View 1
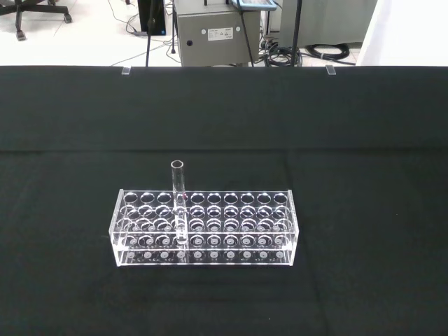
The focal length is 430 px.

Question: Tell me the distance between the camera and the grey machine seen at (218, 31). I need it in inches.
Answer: The depth is 81.3 inches.

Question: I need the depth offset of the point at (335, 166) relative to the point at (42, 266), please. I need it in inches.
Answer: Roughly 7.2 inches farther from the camera.

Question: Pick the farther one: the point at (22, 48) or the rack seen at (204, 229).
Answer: The point at (22, 48) is deeper.

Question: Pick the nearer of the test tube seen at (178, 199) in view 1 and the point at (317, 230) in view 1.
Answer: The closer one is the test tube seen at (178, 199) in view 1.

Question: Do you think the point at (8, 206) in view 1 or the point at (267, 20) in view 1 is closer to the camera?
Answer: It's the point at (8, 206) in view 1.

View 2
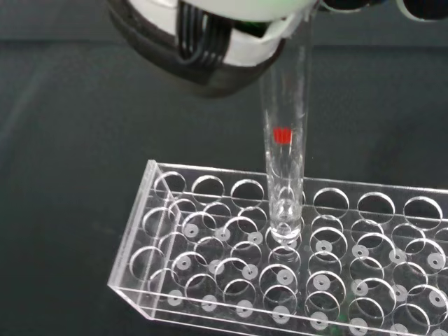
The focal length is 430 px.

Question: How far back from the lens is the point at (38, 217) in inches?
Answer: About 13.5 inches.

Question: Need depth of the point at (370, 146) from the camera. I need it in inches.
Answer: That's 13.4 inches.

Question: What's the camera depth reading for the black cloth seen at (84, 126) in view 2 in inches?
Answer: The camera is 15.3 inches from the black cloth seen at (84, 126) in view 2.

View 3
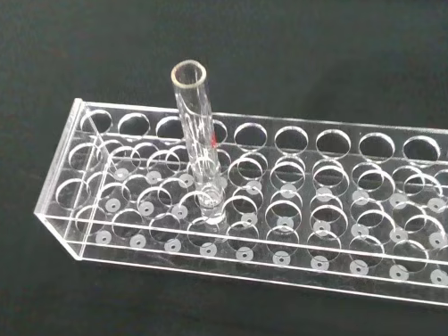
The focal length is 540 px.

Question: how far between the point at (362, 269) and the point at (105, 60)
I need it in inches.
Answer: About 10.4 inches apart.

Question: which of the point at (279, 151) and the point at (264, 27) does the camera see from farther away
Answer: The point at (264, 27) is farther.

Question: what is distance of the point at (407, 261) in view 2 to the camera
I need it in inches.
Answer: The depth is 11.1 inches.

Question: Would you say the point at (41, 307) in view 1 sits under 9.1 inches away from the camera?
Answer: No.

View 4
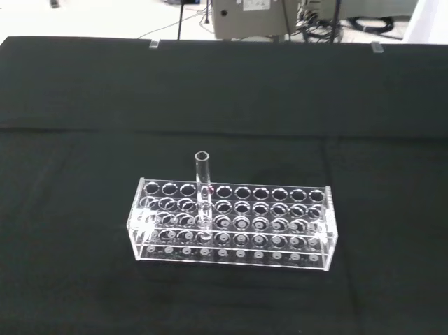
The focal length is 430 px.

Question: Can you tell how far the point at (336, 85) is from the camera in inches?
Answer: Roughly 33.7 inches from the viewpoint.

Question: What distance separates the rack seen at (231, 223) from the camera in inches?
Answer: I'd say 21.3 inches.

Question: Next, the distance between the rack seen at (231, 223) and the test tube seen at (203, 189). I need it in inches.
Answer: Roughly 2.4 inches.

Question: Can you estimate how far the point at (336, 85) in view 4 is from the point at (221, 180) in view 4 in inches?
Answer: Looks like 13.7 inches.

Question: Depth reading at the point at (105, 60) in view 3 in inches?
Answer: Somewhere near 17.8 inches.

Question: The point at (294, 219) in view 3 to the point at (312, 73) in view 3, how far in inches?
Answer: They're about 5.2 inches apart.

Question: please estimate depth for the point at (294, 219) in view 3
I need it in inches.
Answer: It's about 14.1 inches away.

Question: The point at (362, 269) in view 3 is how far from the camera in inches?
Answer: About 13.6 inches.

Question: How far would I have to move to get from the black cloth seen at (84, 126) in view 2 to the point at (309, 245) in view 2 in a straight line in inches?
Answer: roughly 8.9 inches

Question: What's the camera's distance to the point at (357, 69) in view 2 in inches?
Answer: That's 15.2 inches.

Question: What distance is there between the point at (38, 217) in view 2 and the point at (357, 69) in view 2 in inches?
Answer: It's about 11.8 inches.

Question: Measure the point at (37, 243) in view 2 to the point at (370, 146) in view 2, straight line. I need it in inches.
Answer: The distance is about 10.6 inches.

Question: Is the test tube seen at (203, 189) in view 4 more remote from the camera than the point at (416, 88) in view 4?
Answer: No.

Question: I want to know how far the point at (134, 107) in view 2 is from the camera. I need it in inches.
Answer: It's roughly 15.5 inches from the lens.

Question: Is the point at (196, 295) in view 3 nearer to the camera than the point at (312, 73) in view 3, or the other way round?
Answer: I'd say the point at (196, 295) in view 3.

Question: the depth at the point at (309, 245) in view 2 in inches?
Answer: Depth: 11.6 inches.

